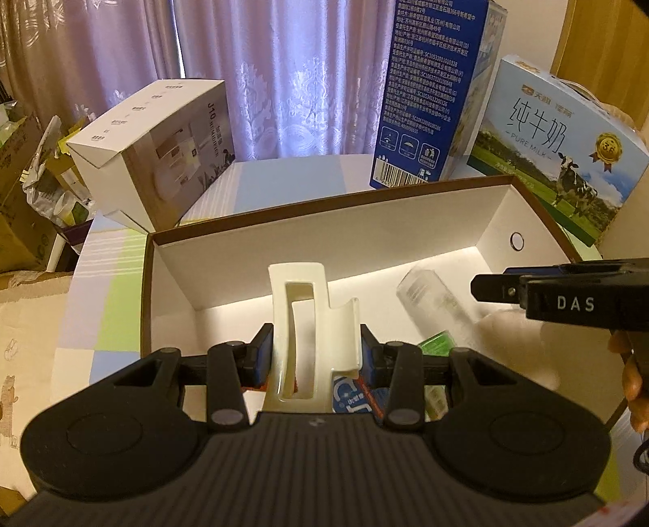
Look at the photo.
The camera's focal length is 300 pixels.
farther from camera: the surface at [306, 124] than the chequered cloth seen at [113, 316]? yes
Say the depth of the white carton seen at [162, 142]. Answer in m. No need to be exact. around 0.28 meters
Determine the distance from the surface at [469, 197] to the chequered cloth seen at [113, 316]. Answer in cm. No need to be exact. around 39 centimeters
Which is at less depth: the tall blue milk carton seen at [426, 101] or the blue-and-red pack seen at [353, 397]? the blue-and-red pack
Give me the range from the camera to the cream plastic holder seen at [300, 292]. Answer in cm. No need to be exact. around 16 centimeters
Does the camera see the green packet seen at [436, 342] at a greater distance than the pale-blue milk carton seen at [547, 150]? no
